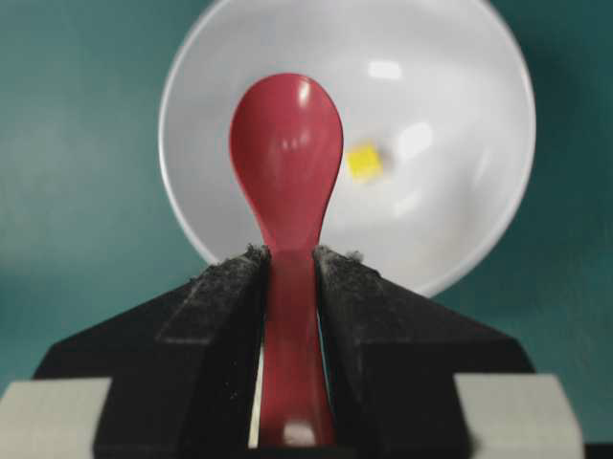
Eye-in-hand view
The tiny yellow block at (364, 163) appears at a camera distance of 28.7 cm.
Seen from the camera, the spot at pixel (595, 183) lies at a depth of 29.2 cm.
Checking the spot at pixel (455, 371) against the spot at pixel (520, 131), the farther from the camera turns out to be the spot at pixel (520, 131).
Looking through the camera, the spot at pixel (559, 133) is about 29.5 cm away.
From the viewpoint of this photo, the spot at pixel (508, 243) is 29.8 cm away.
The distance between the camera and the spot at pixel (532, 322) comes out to 29.4 cm.
